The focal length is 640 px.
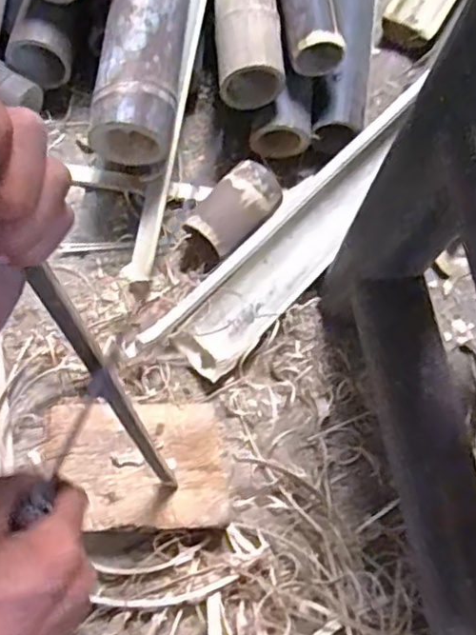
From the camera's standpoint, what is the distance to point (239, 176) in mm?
673

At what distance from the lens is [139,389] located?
2.104ft

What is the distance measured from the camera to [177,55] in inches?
25.82

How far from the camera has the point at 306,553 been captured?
600 millimetres

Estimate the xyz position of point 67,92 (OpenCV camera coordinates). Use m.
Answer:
(-0.210, -0.271, 0.747)

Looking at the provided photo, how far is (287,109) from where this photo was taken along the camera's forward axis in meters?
0.682

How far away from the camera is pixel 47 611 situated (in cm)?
32.6

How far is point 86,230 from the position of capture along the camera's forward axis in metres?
0.712

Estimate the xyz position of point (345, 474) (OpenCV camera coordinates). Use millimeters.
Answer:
(98, 150, 642)

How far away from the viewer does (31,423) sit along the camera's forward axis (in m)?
0.609

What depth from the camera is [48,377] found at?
63.8cm

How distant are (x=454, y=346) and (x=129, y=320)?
337 millimetres

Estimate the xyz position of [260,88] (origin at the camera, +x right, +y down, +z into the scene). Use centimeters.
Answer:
(1.8, -24.0, 66.9)
